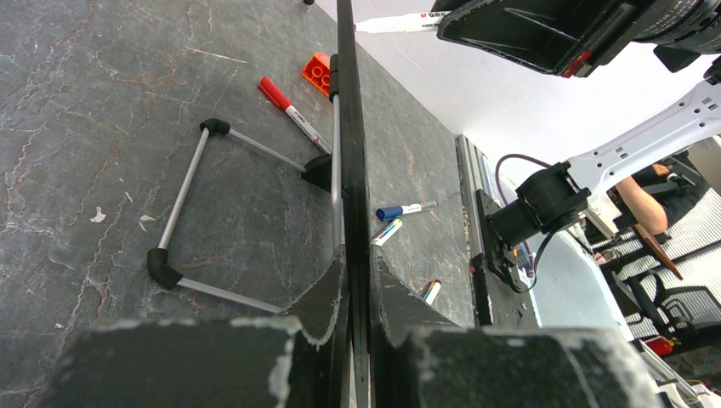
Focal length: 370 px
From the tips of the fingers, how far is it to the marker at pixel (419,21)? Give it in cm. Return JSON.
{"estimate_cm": 13.9}
